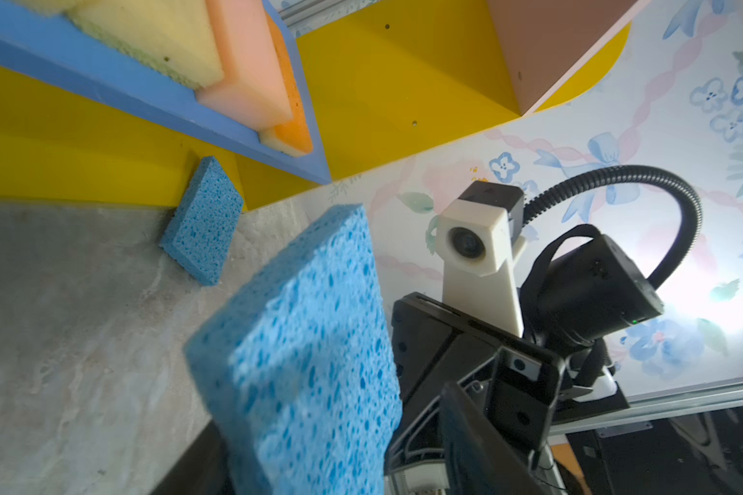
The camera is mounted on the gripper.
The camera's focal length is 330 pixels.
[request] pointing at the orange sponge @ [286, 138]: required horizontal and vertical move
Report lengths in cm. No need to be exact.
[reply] Left 5 centimetres / up 2 centimetres.
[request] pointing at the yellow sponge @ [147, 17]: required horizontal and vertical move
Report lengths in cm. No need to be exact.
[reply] Left 8 centimetres / up 10 centimetres.
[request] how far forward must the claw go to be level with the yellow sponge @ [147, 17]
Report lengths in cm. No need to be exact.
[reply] 9 centimetres.
